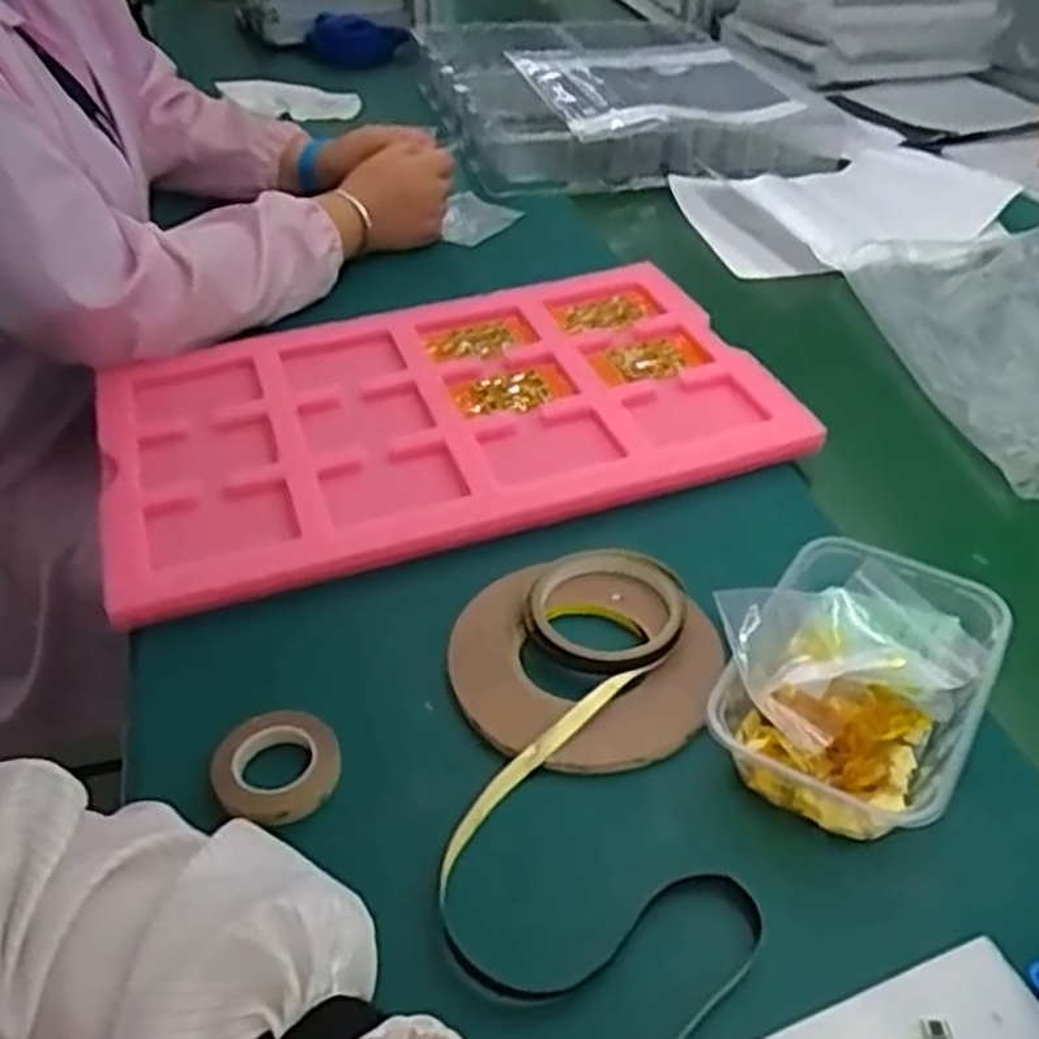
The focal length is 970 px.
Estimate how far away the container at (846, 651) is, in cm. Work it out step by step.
Opposite edges: (715, 597), (990, 695)
Actual span ≈ 15.3 cm
Span in the image = sqrt((990 - 715)^2 + (695 - 597)^2) = 292 px
Depth = focal length * actual span / span in the image = 970 * 15.3 / 292 = 50.8 cm
